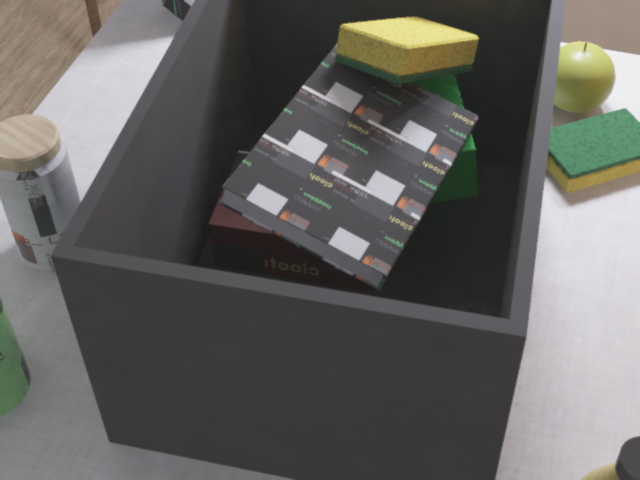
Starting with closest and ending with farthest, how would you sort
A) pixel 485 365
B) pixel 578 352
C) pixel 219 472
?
pixel 485 365, pixel 219 472, pixel 578 352

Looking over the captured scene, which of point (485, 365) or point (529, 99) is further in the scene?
point (529, 99)

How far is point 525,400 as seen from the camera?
2.672 feet

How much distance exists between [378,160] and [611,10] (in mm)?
670

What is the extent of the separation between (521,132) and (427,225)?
132mm

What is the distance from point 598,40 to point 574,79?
1.136 ft

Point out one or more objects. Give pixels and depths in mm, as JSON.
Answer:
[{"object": "book", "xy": [350, 168], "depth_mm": 747}]

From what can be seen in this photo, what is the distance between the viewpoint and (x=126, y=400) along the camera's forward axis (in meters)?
0.741

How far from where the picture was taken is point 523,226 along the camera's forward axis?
64.5 cm

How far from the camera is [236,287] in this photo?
61.3 centimetres

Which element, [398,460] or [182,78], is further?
[182,78]

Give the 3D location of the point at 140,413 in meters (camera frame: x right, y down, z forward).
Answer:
(-0.135, 0.130, 0.750)

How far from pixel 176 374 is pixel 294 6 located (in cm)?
39.2

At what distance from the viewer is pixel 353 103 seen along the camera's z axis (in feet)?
2.594

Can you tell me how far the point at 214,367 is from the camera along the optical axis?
2.238 feet

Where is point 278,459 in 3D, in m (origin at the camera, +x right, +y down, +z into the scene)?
(-0.031, 0.165, 0.752)

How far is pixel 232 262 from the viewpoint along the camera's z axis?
2.975ft

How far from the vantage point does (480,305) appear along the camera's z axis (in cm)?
88.0
